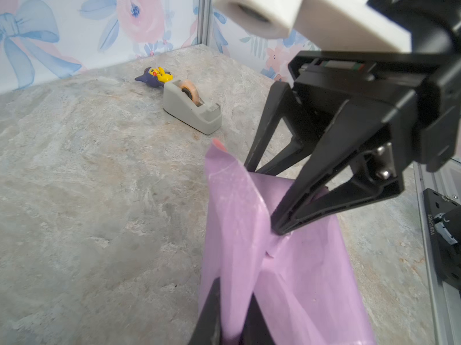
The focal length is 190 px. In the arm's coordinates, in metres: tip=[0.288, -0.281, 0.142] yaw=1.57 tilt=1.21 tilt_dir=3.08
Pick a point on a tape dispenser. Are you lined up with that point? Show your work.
Tape dispenser: pixel (192, 107)
Going straight down, the gripper lands at: (231, 288)
Error right in the image: about -0.057 m
Error up in the image: about 0.307 m
Image right, in the arm's axes = (cos(yaw), sin(yaw)) = (cos(1.57), sin(1.57)) = (0.001, 1.000)
Image up, in the arm's axes = (-sin(yaw), cos(yaw)) = (-1.000, 0.001)
Move = error right * image right + error up * image up = -0.057 * (0.001, 1.000) + 0.307 * (-1.000, 0.001) = (-0.307, -0.057) m
Target = tip + move = (0.288, -0.281) + (-0.307, -0.057) = (-0.019, -0.338) m
Length of the move = sqrt((-0.307)^2 + (-0.057)^2) = 0.312 m
Lined up (within 0.02 m)? 0.312 >= 0.02, so no
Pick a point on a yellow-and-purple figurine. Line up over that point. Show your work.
Yellow-and-purple figurine: pixel (156, 76)
Going straight down, the gripper lands at: (231, 288)
Error right in the image: about -0.145 m
Error up in the image: about 0.402 m
Image right, in the arm's axes = (cos(yaw), sin(yaw)) = (cos(1.57), sin(1.57)) = (0.001, 1.000)
Image up, in the arm's axes = (-sin(yaw), cos(yaw)) = (-1.000, 0.001)
Move = error right * image right + error up * image up = -0.145 * (0.001, 1.000) + 0.402 * (-1.000, 0.001) = (-0.402, -0.145) m
Target = tip + move = (0.288, -0.281) + (-0.402, -0.145) = (-0.114, -0.426) m
Length of the move = sqrt((-0.402)^2 + (-0.145)^2) = 0.427 m
Lined up before moving (within 0.02 m)? 0.427 >= 0.02, so no
